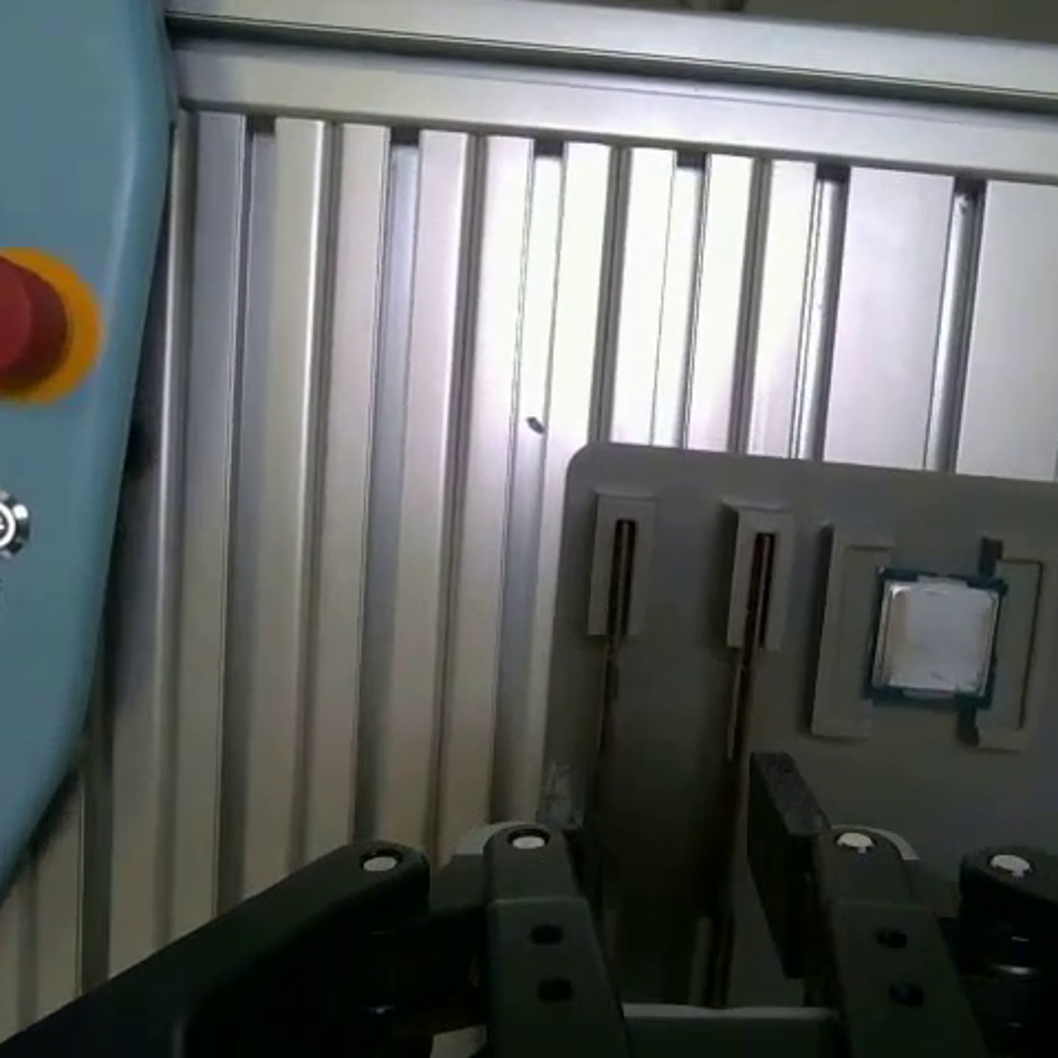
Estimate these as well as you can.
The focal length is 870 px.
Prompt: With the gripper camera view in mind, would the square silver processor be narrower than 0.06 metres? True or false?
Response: True.

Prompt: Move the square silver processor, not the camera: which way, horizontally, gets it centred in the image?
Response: left

